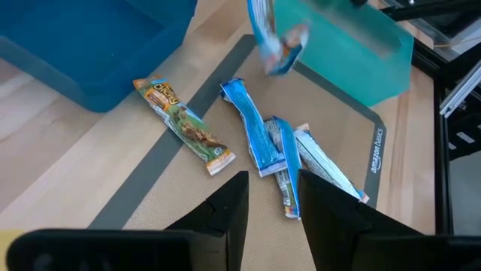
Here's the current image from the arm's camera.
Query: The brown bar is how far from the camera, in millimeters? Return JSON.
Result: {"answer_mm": 273}
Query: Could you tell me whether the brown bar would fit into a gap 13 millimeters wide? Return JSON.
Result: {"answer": false}
